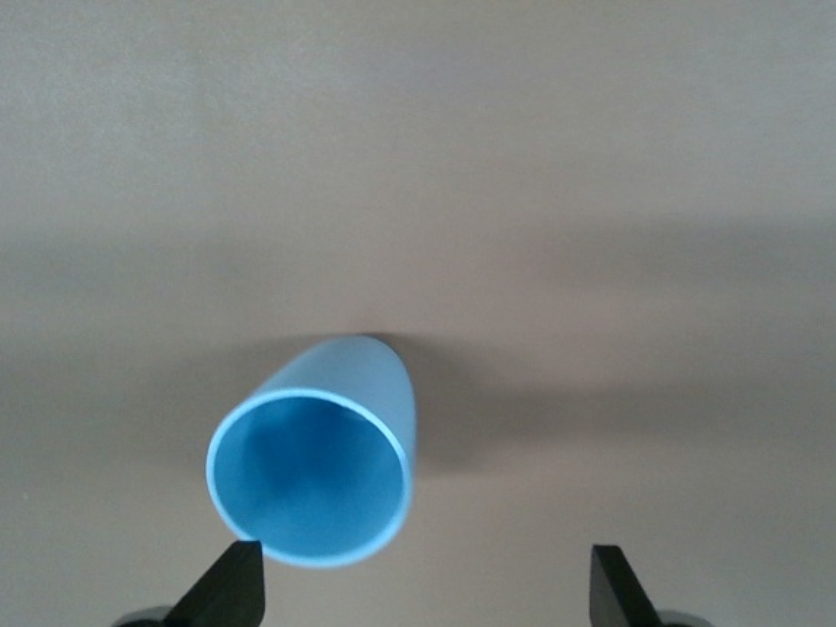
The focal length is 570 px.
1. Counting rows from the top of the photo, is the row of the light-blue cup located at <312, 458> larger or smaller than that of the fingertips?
smaller
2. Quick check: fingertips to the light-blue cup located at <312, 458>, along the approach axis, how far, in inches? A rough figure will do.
5 inches
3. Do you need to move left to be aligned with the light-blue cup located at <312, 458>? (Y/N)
Y
